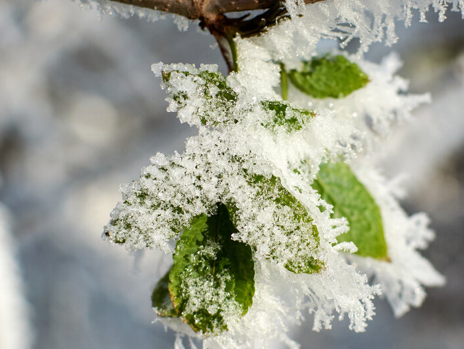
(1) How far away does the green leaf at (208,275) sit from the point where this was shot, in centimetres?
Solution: About 9.2 cm.
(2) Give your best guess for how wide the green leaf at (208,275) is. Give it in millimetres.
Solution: 15 mm or so.
